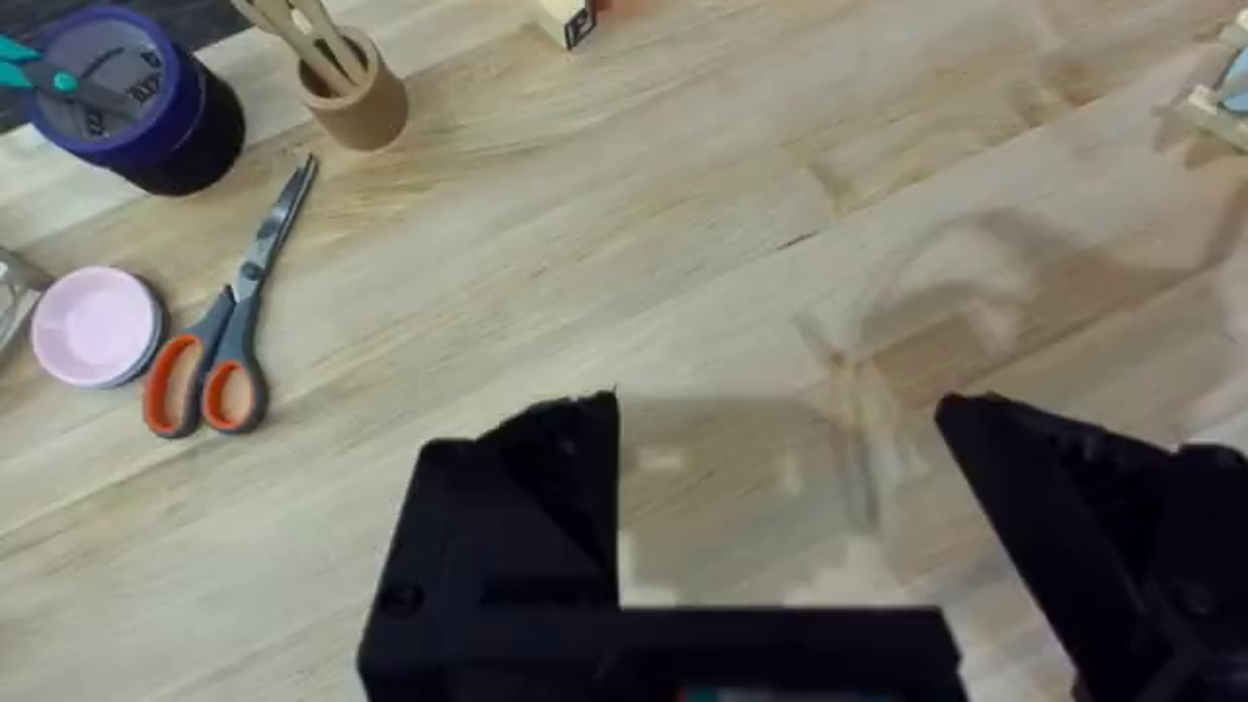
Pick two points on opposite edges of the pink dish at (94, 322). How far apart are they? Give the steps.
Physical size ~ 8.1 cm
Edge pixels: (99, 266), (99, 387)
Size in pixels = 387 - 266 = 121 px
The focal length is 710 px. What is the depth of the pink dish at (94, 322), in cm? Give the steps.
Depth = focal length * physical size / size in pixels = 710 * 8.1 / 121 = 47.5 cm
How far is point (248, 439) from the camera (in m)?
0.468
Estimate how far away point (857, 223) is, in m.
0.482
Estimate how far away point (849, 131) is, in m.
0.493
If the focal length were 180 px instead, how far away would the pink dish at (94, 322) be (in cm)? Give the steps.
Depth = focal length * physical size / size in pixels = 180 * 8.1 / 121 = 12.0 cm
